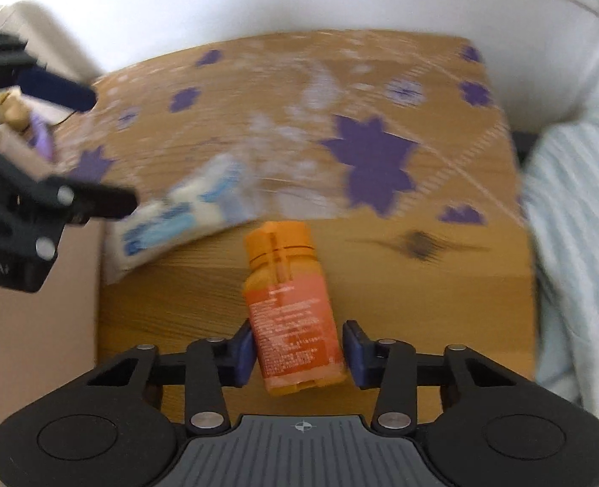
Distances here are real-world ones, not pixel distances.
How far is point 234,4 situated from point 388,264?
0.264 metres

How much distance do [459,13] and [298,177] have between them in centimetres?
22.9

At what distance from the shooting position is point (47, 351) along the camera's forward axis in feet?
0.429

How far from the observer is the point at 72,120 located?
10.85 inches

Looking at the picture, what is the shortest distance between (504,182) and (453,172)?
0.042 m

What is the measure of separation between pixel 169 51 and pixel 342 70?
19.3 centimetres

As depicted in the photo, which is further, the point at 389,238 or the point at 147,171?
the point at 147,171

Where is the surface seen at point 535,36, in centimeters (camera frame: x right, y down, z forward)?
(24.0, -21.5, 20.2)

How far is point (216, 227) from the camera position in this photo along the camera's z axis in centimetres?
19.6

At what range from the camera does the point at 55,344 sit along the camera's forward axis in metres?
0.139

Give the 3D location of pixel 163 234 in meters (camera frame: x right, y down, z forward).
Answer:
(-0.087, -0.006, 0.190)

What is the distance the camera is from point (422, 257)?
0.184 meters

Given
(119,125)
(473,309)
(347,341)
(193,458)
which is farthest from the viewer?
(119,125)

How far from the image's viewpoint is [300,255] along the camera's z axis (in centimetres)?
11.7

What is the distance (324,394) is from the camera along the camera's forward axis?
0.557ft

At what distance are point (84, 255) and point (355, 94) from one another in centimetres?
23.2

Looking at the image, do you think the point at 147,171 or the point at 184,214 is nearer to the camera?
the point at 184,214

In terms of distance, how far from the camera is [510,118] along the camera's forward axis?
32.7cm

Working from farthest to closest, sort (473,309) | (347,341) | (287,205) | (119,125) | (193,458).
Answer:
(119,125), (287,205), (473,309), (347,341), (193,458)

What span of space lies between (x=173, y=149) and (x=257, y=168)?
78 millimetres

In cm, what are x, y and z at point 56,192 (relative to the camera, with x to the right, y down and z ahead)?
(-8.2, -1.8, 8.2)

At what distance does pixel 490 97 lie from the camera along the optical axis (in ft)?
0.697

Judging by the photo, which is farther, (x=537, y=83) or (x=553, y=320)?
(x=537, y=83)
